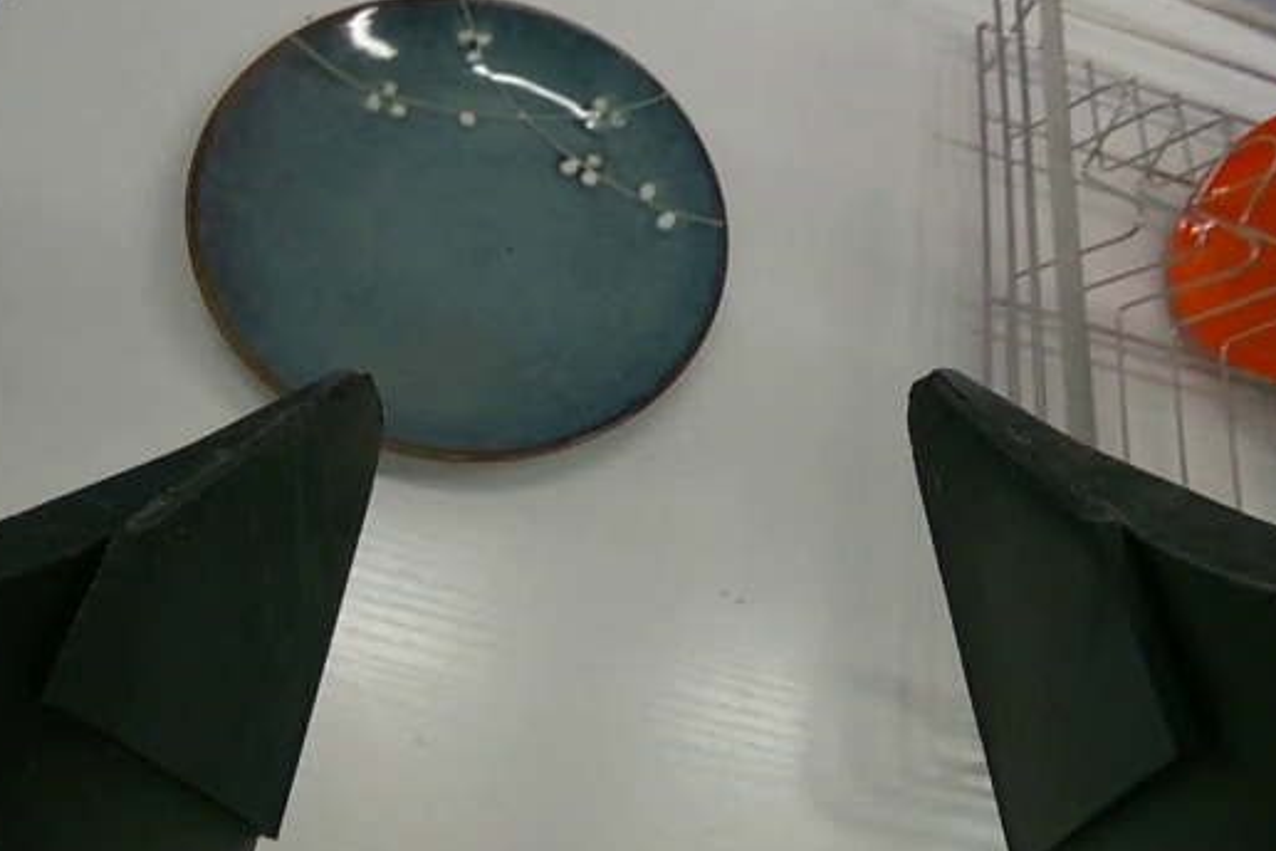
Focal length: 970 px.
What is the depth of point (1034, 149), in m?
0.52
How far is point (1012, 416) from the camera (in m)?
0.12
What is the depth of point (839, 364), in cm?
42.7
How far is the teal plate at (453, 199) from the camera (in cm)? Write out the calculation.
Actual size ≈ 20.8 cm
Edge pixels: (218, 104), (698, 344)
Size in pixels = √((698 − 218)² + (344 − 104)²) = 537 px
Distance = focal length × actual size / size in pixels = 970 × 20.8 / 537 = 37.6 cm
